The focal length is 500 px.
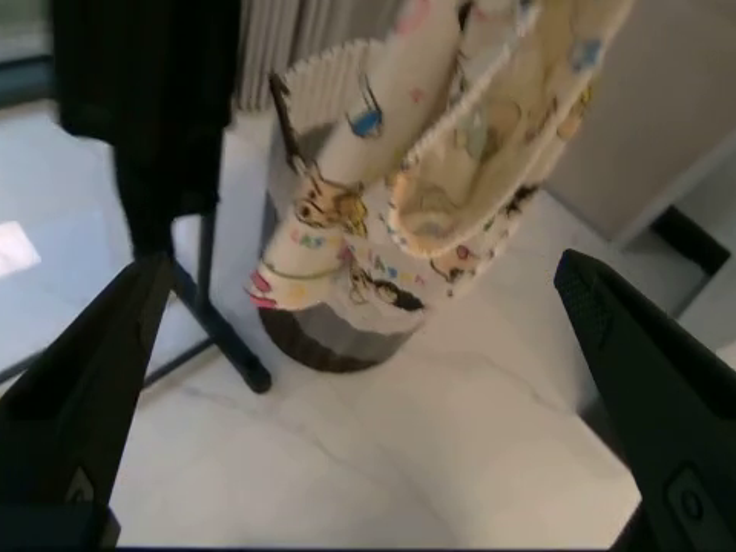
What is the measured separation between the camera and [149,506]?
734 millimetres

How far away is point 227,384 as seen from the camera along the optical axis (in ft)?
2.938

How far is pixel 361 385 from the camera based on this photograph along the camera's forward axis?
0.998 m

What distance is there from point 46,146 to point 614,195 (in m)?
1.473

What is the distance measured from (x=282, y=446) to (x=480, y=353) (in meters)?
0.500

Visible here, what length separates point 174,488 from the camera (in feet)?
2.494

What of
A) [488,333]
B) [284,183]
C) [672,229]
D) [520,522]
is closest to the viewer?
[284,183]

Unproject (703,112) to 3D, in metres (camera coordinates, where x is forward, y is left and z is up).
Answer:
(1.300, -0.814, 0.400)

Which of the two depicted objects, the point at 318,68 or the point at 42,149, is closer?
the point at 318,68

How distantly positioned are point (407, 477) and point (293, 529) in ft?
0.759

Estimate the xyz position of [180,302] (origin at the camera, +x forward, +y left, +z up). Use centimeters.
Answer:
(94.6, 36.6, -5.2)

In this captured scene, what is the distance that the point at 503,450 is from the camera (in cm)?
102.1

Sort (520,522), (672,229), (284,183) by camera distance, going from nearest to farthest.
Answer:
(284,183) < (520,522) < (672,229)

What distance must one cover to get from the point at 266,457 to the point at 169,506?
6.81 inches

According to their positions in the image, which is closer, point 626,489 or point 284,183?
point 284,183

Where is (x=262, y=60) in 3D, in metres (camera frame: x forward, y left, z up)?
(1.263, 0.271, 0.554)

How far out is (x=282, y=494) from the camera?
82.2 cm

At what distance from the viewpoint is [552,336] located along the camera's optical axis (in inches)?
48.97

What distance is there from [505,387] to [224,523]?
0.643 metres

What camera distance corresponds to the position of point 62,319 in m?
0.844

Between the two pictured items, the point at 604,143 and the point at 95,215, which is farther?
the point at 604,143

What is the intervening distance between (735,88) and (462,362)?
914 mm

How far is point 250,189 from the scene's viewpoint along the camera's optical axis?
1176mm
